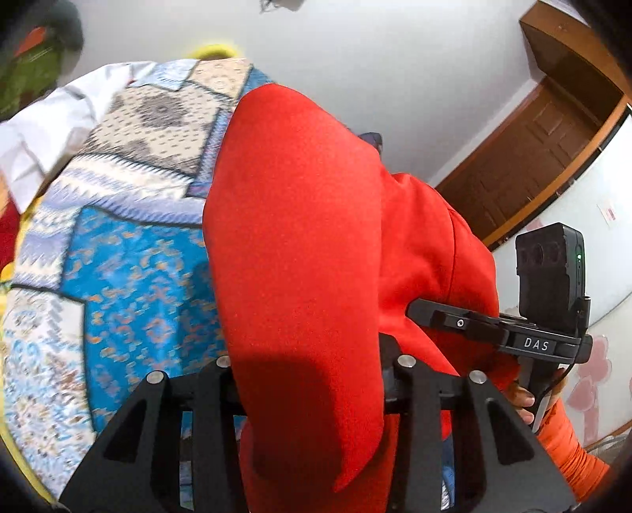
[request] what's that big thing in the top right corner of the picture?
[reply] it's a brown wooden door with a frame around it.
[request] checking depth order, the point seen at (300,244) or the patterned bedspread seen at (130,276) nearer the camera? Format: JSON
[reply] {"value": "point seen at (300,244)"}
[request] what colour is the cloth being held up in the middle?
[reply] bright red
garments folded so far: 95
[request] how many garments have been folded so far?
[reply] 95 garments have been folded so far.
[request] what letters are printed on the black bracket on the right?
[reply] das
